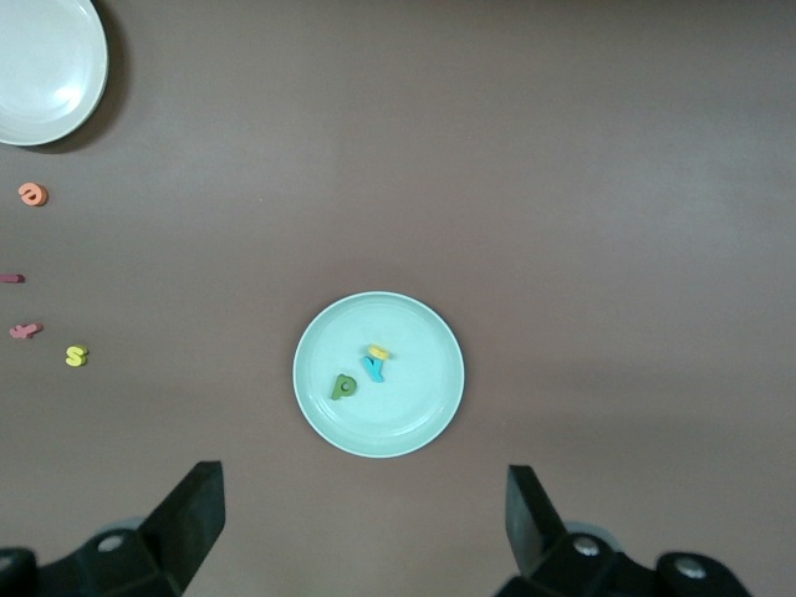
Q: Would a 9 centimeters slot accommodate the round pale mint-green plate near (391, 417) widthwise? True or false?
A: False
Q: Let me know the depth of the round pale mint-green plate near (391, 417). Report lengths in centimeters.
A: 58.4
